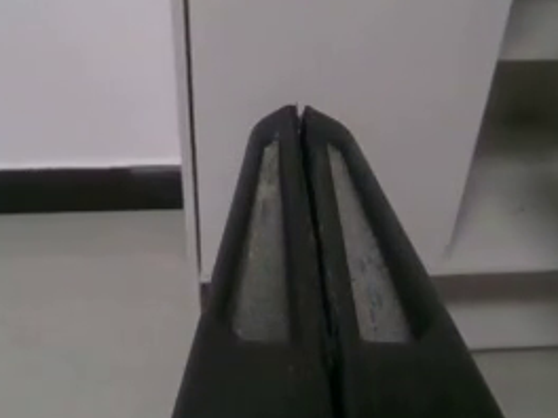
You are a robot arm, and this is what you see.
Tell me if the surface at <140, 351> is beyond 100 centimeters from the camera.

no

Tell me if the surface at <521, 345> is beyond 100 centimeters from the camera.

no

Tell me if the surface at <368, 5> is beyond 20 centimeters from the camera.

yes

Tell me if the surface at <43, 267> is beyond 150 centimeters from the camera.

no

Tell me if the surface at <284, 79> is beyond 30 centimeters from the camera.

yes

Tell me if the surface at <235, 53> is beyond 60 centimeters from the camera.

no

